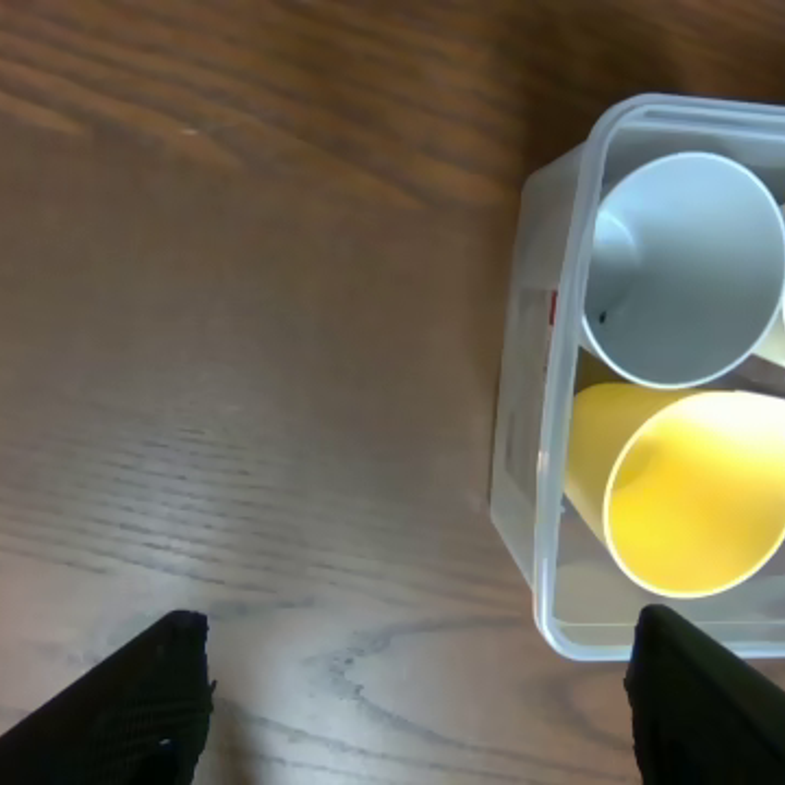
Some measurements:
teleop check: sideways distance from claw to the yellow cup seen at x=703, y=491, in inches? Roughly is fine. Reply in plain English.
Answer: Seen from the wrist camera, the yellow cup seen at x=703, y=491 is offset from the fingertips by 5 inches right.
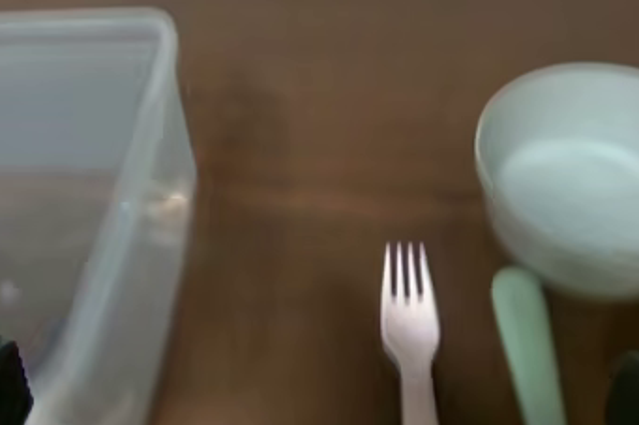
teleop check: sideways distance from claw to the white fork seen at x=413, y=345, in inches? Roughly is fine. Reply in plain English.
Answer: Seen from the wrist camera, the white fork seen at x=413, y=345 is offset from the fingertips by 2 inches right.
